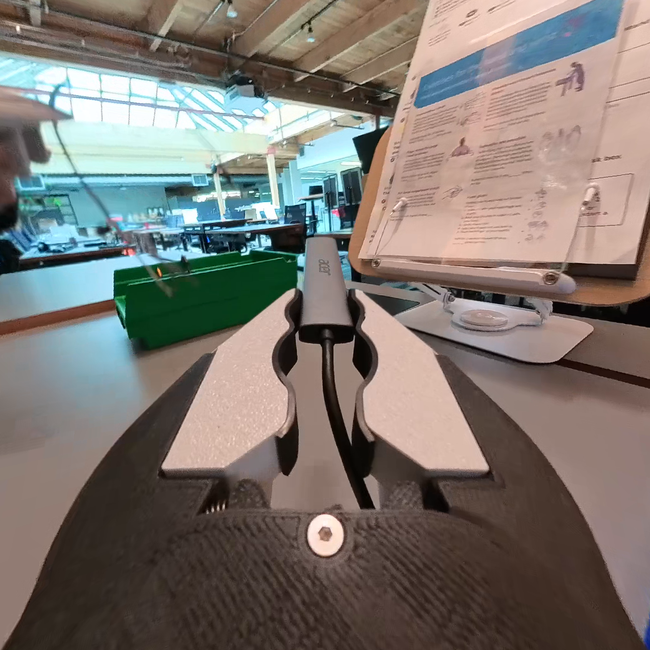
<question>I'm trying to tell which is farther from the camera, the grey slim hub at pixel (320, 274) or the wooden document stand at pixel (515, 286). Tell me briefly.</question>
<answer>The wooden document stand, by depth.</answer>
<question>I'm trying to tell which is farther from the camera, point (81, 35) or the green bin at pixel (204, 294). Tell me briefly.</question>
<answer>Point (81, 35), by depth.</answer>
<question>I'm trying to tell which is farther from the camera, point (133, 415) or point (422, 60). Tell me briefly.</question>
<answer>Point (422, 60), by depth.</answer>
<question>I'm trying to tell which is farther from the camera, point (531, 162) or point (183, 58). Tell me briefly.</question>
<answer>Point (183, 58), by depth.</answer>
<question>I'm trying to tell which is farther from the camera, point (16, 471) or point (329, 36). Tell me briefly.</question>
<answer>Point (329, 36), by depth.</answer>
